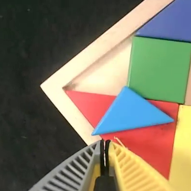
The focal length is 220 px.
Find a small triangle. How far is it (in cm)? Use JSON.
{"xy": [132, 113], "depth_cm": 12.9}
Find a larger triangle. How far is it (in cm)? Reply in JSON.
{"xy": [151, 146], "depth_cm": 13.5}
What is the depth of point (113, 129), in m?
0.131
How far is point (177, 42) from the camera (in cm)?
12.9
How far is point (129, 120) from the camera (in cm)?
13.0
